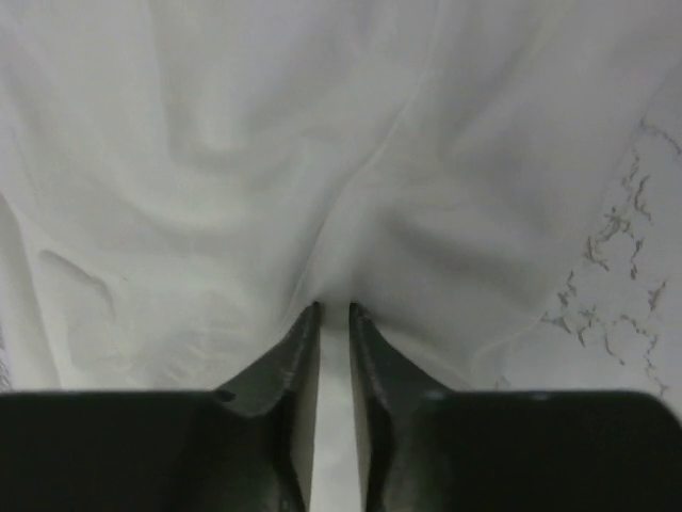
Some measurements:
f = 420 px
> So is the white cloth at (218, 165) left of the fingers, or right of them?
Left.
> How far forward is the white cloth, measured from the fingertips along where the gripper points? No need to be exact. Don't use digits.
Four centimetres.
